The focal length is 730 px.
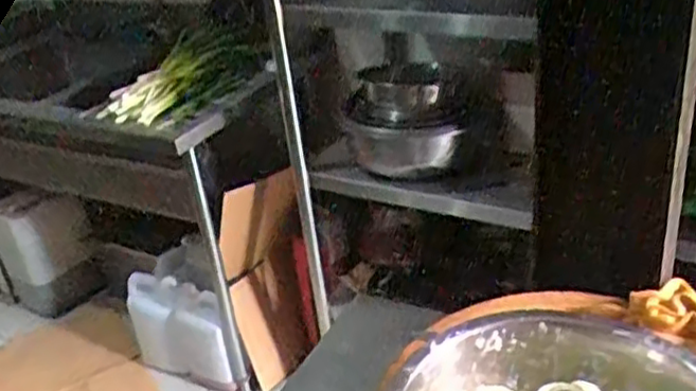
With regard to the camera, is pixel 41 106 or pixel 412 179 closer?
pixel 412 179

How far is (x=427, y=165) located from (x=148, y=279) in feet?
3.030

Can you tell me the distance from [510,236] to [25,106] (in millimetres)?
1264

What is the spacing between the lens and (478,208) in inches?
58.38

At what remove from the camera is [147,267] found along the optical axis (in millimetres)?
2040

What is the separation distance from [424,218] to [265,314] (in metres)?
0.581

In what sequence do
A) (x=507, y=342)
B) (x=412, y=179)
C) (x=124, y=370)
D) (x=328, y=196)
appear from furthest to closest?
(x=124, y=370) → (x=328, y=196) → (x=412, y=179) → (x=507, y=342)

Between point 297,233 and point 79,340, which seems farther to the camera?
point 79,340

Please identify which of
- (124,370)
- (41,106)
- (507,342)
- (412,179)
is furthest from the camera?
(124,370)

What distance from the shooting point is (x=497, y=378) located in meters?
0.691

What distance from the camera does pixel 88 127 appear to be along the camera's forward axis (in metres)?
1.813

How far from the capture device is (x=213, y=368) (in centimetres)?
201.0

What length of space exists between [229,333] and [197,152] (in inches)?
21.23

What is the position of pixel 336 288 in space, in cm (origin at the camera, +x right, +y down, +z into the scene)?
(-3.0, 23.8, 186.9)

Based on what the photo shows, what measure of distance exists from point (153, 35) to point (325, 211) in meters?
0.572

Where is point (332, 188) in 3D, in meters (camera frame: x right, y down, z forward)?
(-0.036, -0.017, 1.650)

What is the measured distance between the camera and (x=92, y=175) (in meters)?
1.922

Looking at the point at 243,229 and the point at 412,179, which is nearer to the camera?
the point at 412,179

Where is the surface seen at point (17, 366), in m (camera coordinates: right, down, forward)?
(-1.000, 0.516, 2.214)

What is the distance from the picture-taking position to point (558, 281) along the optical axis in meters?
1.623

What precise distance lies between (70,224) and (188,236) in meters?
0.439

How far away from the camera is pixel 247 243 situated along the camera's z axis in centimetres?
181.8

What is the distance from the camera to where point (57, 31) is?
1.767m
